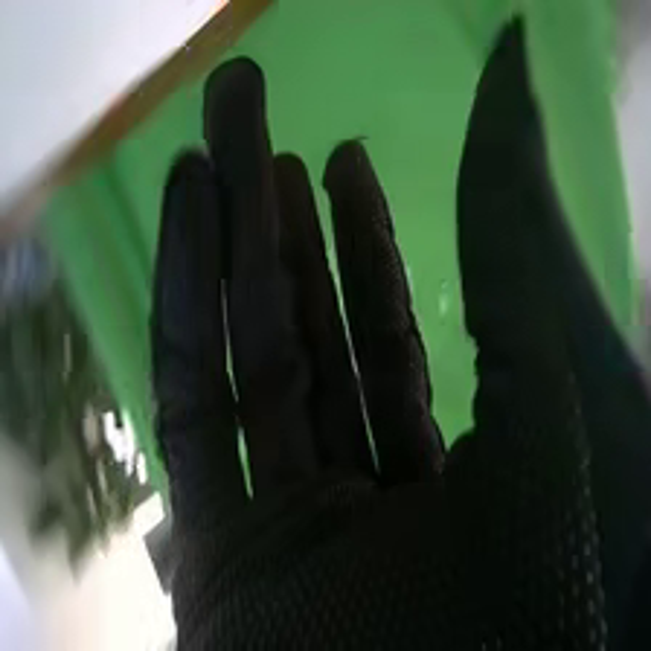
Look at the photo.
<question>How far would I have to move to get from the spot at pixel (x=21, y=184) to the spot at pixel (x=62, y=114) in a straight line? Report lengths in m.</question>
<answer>Around 0.070 m, point to point.</answer>
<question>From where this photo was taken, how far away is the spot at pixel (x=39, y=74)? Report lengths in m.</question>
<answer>It's 0.235 m away.</answer>
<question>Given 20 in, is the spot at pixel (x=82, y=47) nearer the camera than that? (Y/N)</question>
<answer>Y</answer>
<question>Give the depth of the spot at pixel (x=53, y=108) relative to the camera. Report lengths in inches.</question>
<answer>Close to 10.4 in.</answer>
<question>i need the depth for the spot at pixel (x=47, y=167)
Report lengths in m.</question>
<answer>I'd estimate 0.308 m.</answer>
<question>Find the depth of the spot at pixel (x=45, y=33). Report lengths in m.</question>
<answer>0.218 m or so.</answer>
